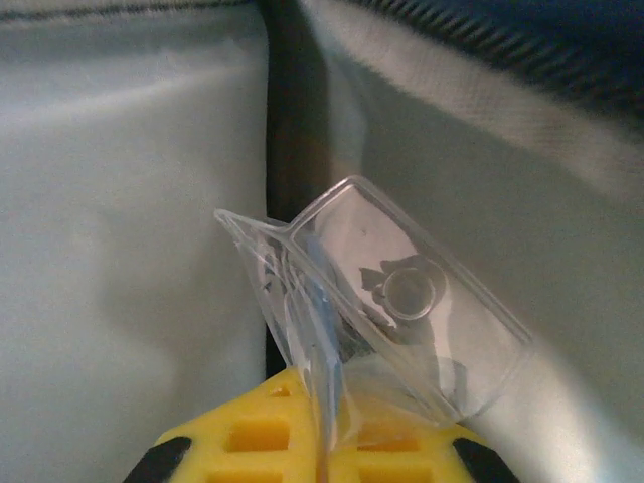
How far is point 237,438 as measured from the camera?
0.070 meters

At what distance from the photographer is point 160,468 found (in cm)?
5.6

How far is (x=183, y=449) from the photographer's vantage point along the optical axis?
0.060 metres

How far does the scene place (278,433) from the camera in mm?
71

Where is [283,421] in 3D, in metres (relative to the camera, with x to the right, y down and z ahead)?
(-0.007, 0.032, 0.070)

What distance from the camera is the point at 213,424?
0.223ft

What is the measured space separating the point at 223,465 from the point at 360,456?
2.0 centimetres

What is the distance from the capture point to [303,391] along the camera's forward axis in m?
0.080

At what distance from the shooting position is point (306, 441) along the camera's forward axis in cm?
6.3

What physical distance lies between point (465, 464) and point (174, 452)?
4.4 centimetres

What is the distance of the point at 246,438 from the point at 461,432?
0.038 meters

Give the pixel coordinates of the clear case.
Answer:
[403,303]

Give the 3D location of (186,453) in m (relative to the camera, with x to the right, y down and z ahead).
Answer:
(-0.021, 0.032, 0.059)

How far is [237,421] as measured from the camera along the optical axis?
0.070m
